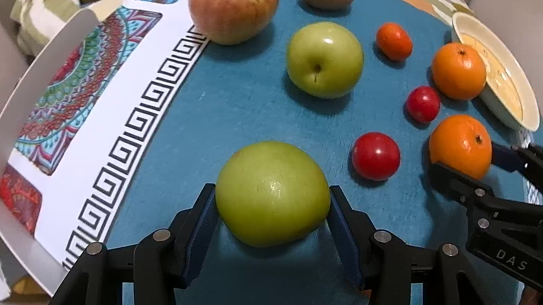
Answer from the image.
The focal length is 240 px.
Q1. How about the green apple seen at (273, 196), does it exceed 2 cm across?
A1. yes

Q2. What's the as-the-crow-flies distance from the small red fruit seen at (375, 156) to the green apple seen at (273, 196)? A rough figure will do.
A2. 8 cm

